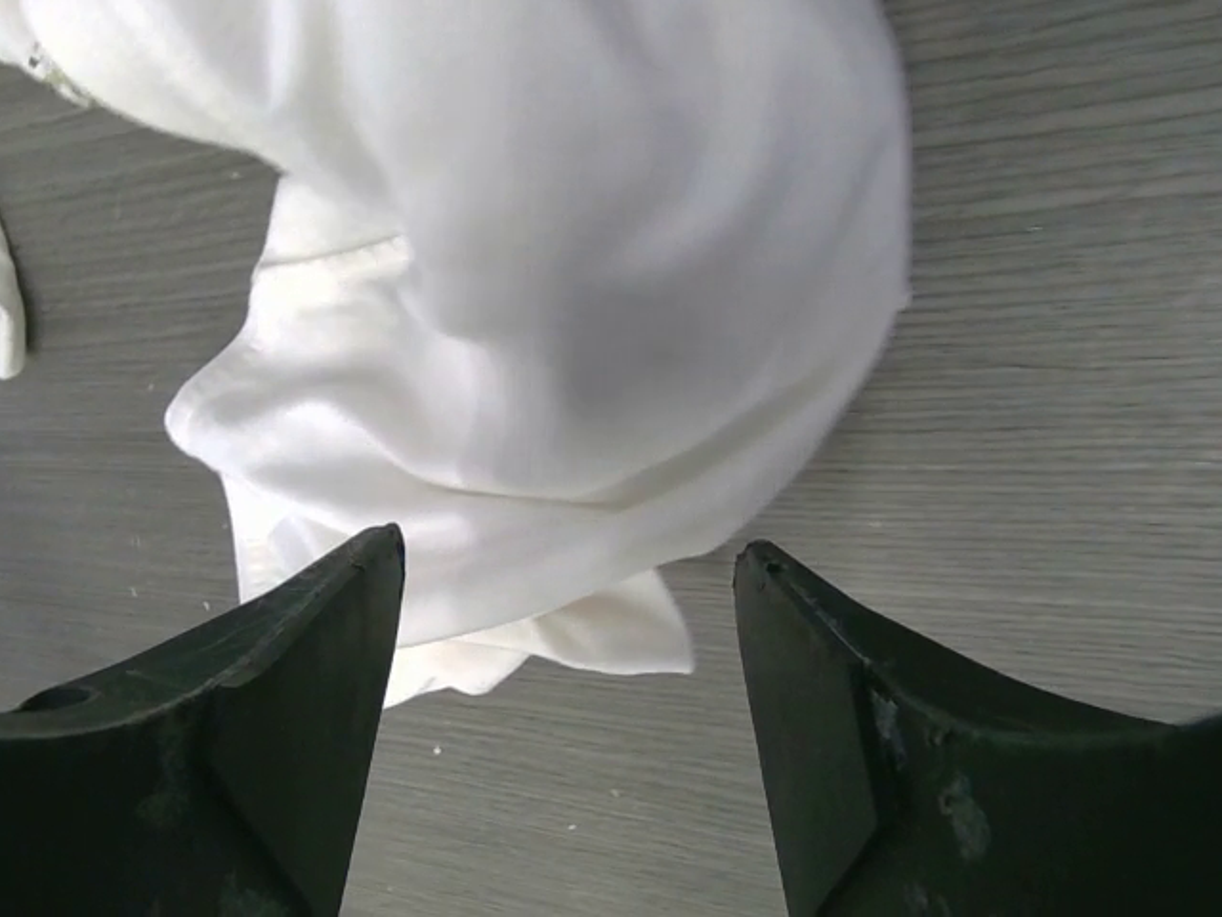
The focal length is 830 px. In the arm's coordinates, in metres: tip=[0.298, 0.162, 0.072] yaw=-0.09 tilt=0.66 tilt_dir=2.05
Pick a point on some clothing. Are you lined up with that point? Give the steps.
Clothing: at (579, 291)
Where the gripper would land if lowered straight down: (610, 509)
Gap right in the picture ≈ 0.001 m
Gap up in the picture ≈ 0.046 m
Picture right, in the arm's axes = (cos(yaw), sin(yaw)) = (cos(-0.09), sin(-0.09)) = (0.996, -0.090)
Picture up, in the arm's axes = (-sin(yaw), cos(yaw)) = (0.090, 0.996)
Move = gap right · picture right + gap up · picture up = 0.001 · (0.996, -0.090) + 0.046 · (0.090, 0.996) = (0.005, 0.046) m
Target = tip + move = (0.298, 0.162) + (0.005, 0.046) = (0.303, 0.208) m
Distance to move = √(0.005² + 0.046²) = 0.046 m
Lined up (within 0.02 m)? 0.046 ≥ 0.02, so no
